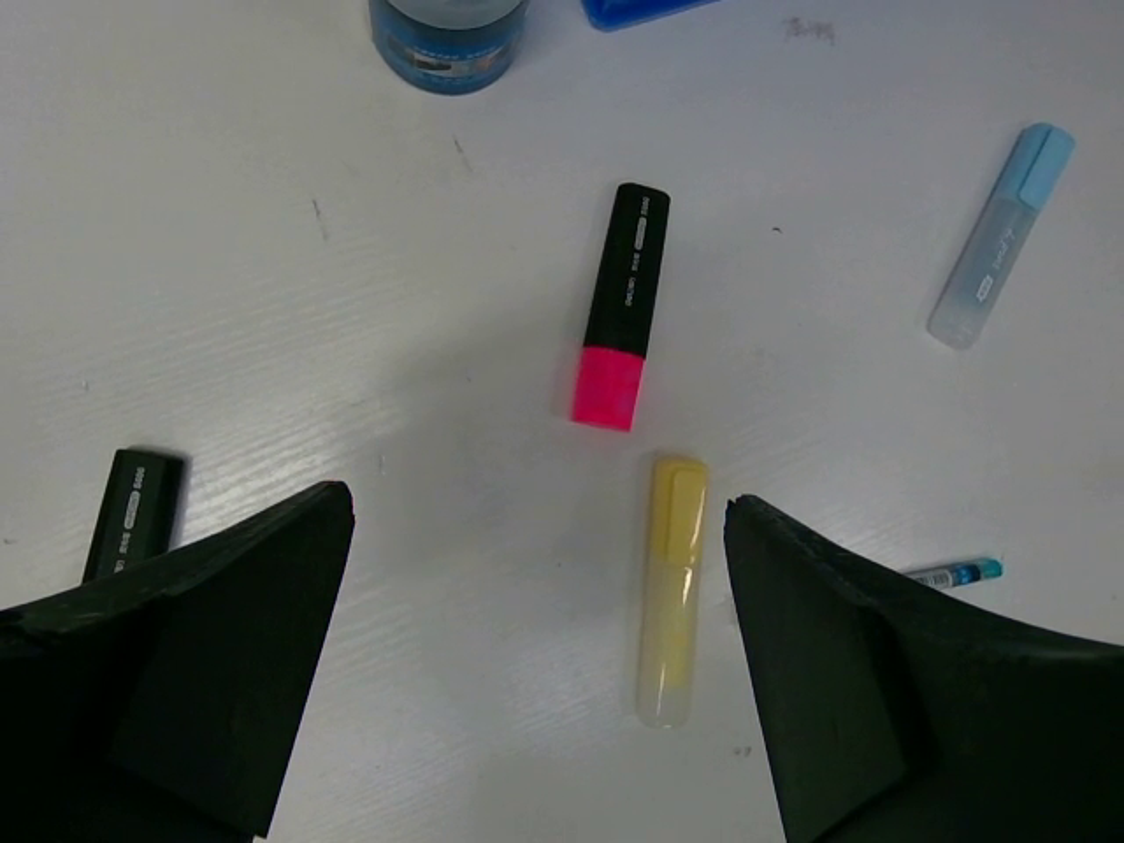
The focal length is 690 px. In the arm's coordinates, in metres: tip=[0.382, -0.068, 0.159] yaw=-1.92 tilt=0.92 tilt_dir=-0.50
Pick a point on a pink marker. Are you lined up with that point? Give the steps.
Pink marker: at (622, 311)
Where the gripper would land if it went straight down: (481, 475)
Gap right in the picture ≈ 0.057 m
Gap up in the picture ≈ 0.069 m
Picture right, in the arm's axes = (cos(yaw), sin(yaw)) = (cos(-1.92), sin(-1.92)) = (-0.342, -0.940)
Picture up, in the arm's axes = (-sin(yaw), cos(yaw)) = (0.940, -0.342)
Move = gap right · picture right + gap up · picture up = 0.057 · (-0.342, -0.940) + 0.069 · (0.940, -0.342) = (0.045, -0.077) m
Goal = tip + move = (0.382, -0.068) + (0.045, -0.077) = (0.427, -0.145) m
Distance to move = √(0.045² + (-0.077)²) = 0.089 m
Lined up (within 0.02 m)? 0.089 ≥ 0.02, so no
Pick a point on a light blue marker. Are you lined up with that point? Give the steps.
Light blue marker: at (1044, 148)
Where the gripper would land if it went straight down: (481, 475)
Gap right in the picture ≈ 0.266 m
Gap up in the picture ≈ 0.156 m
Picture right, in the arm's axes = (cos(yaw), sin(yaw)) = (cos(-1.92), sin(-1.92)) = (-0.342, -0.940)
Picture up, in the arm's axes = (-sin(yaw), cos(yaw)) = (0.940, -0.342)
Move = gap right · picture right + gap up · picture up = 0.266 · (-0.342, -0.940) + 0.156 · (0.940, -0.342) = (0.056, -0.303) m
Goal = tip + move = (0.382, -0.068) + (0.056, -0.303) = (0.438, -0.371) m
Distance to move = √(0.056² + (-0.303)²) = 0.308 m
Lined up (within 0.02 m)? 0.308 ≥ 0.02, so no
